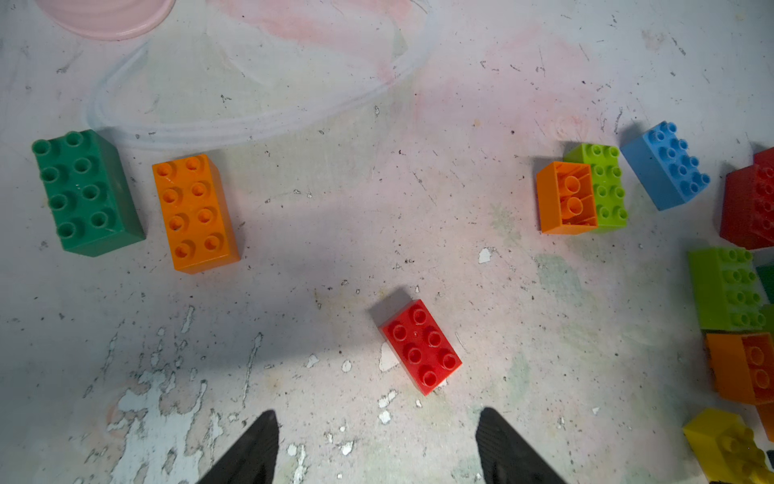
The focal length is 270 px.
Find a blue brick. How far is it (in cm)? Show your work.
Pixel: (662, 163)
Opposite edges: (645, 133), (688, 200)
Apparent size = √((688 − 645)² + (200 − 133)²) = 80 px
Real size ≈ 6.2 cm
Distance = focal length × real size ÷ apparent size = 270 × 6.2 ÷ 80 = 20.9 cm
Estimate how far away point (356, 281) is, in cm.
19.2
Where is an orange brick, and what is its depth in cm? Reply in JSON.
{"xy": [197, 220], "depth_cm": 16.2}
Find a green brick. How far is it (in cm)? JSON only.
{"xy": [79, 162], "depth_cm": 15.9}
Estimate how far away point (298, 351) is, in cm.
18.0
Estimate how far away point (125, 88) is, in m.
0.190
